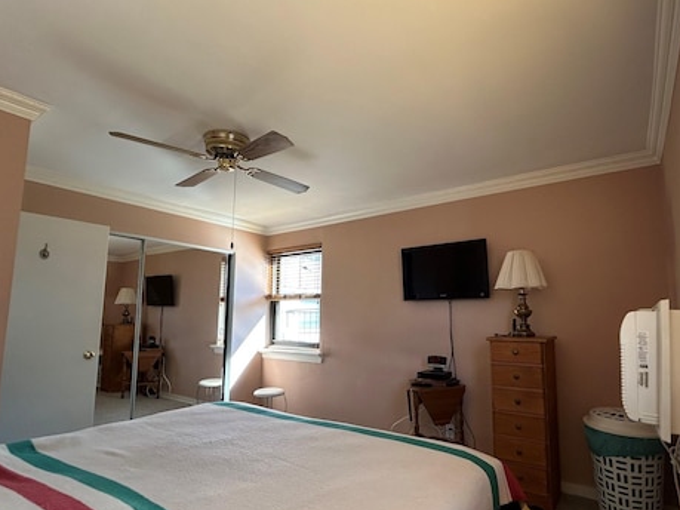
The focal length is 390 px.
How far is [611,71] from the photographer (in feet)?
5.89

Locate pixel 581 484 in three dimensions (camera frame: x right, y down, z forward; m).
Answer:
(1.73, 1.64, 2.53)

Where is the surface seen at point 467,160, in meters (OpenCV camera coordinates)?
(0.94, -0.68, 2.82)

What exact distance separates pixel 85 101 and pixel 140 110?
0.26m

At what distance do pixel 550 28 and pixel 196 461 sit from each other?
2.22 m

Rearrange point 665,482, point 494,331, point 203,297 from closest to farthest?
point 665,482 → point 494,331 → point 203,297

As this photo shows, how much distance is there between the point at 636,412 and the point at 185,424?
2.01m

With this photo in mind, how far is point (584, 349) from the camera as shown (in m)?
2.63

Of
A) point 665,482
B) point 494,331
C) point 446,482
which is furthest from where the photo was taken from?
point 494,331

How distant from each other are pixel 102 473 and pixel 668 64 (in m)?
2.78

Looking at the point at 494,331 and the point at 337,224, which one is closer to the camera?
the point at 494,331

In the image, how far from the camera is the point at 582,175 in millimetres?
2807

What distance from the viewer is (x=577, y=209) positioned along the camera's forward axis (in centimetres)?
281

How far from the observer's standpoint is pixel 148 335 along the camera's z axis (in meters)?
3.70

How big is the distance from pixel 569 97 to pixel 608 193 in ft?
3.54

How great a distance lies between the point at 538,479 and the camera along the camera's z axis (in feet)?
7.72

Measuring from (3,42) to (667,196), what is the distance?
3.47 meters

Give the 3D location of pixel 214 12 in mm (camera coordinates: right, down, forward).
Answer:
(-476, -924, 1597)

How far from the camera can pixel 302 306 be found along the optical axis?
15.0 feet

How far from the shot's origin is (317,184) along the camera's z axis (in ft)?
11.0

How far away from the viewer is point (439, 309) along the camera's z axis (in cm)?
338

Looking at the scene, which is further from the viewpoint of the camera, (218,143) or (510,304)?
(510,304)

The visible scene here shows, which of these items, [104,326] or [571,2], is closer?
[571,2]
